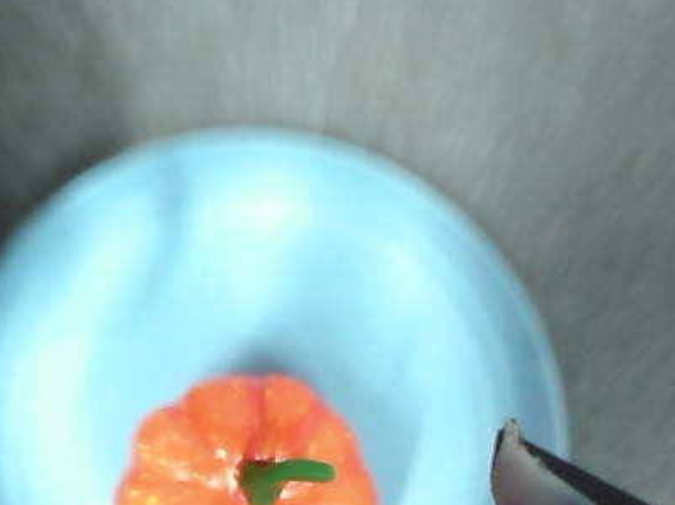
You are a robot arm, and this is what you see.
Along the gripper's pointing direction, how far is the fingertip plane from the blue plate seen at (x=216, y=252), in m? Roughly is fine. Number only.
0.15
